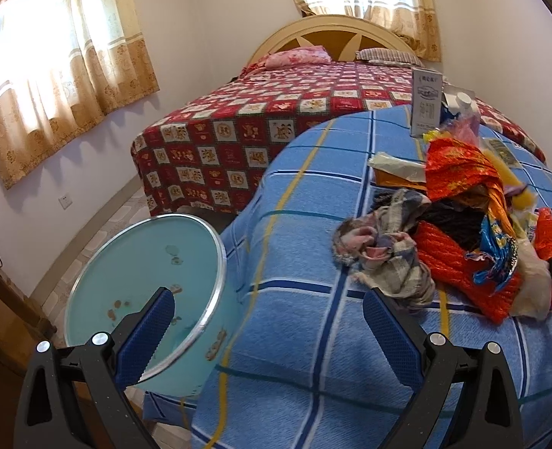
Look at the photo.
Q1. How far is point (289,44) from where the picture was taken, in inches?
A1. 77.8 in

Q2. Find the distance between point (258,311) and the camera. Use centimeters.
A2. 17.7 cm

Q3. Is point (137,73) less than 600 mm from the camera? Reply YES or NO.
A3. NO

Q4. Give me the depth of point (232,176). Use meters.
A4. 0.869 m

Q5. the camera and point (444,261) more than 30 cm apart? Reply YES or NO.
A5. NO

